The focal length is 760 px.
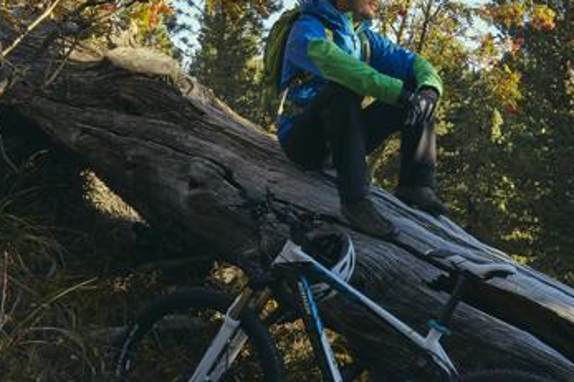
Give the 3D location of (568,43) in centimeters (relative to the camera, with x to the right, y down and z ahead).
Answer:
(534, -280, 1407)

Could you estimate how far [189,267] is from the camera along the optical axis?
18.3 feet

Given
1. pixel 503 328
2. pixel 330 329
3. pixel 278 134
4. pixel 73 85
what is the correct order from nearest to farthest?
pixel 503 328
pixel 330 329
pixel 278 134
pixel 73 85

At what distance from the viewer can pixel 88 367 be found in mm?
4211

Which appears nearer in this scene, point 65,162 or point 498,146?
point 65,162

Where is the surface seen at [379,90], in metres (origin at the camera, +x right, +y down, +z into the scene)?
(0.51, -0.55, 4.17)

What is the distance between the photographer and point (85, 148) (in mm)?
5706

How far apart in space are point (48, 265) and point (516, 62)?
1308 centimetres

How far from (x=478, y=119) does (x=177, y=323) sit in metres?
15.7

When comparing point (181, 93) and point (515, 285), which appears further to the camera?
point (181, 93)

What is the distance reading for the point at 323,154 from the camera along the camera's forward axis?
16.7 feet

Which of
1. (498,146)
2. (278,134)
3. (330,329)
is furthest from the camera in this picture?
(498,146)

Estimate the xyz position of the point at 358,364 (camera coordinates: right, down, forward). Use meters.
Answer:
(0.43, 1.03, 4.46)

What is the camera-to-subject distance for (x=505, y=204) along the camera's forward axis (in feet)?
49.4

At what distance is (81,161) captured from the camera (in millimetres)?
5844

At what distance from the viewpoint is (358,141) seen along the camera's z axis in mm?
4381

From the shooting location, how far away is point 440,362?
3.00 metres

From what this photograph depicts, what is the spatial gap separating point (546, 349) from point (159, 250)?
3.13 meters

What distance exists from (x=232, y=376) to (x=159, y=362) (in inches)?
16.9

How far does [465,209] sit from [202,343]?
1357cm

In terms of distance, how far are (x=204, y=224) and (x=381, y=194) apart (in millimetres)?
1157

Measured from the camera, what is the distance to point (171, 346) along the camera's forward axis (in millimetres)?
4481

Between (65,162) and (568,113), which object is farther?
(568,113)
